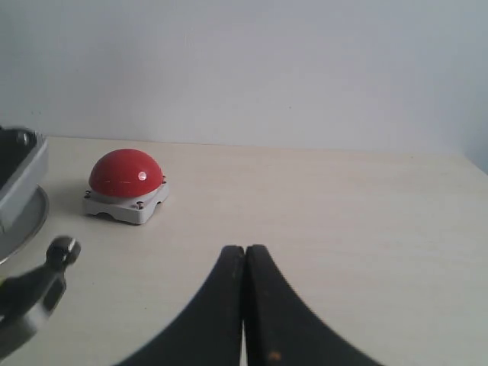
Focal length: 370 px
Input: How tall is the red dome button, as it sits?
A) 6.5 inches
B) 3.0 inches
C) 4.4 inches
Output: B
